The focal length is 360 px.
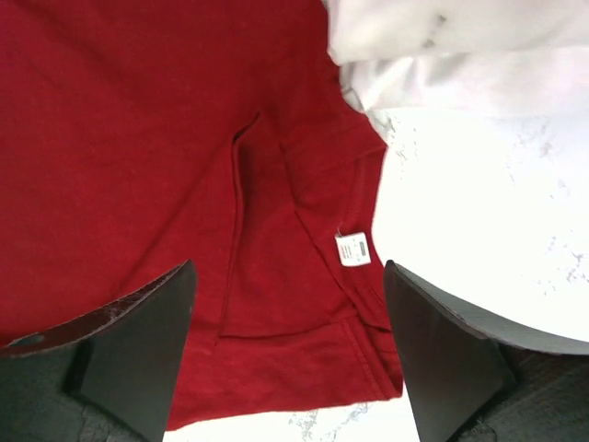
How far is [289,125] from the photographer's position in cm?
23.1

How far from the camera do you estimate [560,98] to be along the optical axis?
7.35 inches

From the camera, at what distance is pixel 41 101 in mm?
221

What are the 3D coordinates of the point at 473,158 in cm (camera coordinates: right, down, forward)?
(12.5, -4.4, 24.8)

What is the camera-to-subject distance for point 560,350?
0.202ft

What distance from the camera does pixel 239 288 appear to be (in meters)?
0.266

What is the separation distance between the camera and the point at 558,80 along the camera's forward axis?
0.181 metres

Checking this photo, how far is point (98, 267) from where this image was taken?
0.259 metres

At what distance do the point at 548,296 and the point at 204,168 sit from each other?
28.6 cm

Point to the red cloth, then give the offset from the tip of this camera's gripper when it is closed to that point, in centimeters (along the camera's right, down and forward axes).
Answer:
[120,139], offset (-11.0, -7.4, 8.2)

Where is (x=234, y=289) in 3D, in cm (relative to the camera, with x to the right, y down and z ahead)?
(-4.3, 5.0, 26.6)

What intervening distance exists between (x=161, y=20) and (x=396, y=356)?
291 mm

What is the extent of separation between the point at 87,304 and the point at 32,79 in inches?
6.19

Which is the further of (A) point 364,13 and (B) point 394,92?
(B) point 394,92

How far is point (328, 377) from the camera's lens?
0.294m

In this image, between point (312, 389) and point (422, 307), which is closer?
point (422, 307)

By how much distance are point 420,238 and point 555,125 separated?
0.384 feet

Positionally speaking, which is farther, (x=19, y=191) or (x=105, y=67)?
(x=19, y=191)
